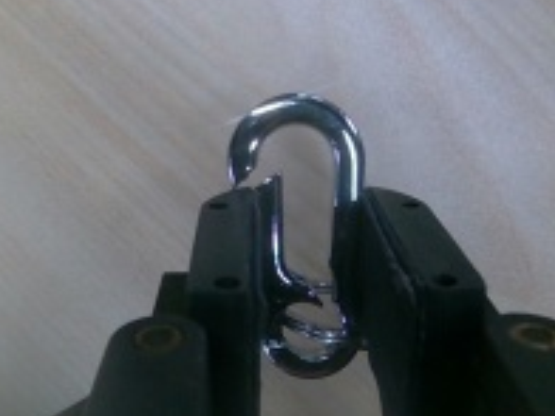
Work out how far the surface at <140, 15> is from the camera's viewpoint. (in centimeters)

13.0 centimeters

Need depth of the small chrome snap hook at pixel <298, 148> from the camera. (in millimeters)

121 millimeters

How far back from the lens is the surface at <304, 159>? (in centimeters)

12.1 centimeters

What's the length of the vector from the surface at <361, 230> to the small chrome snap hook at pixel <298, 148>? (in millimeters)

25 millimeters

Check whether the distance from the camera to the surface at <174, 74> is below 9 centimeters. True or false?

False

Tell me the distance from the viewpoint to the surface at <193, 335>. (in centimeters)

7.2 centimeters

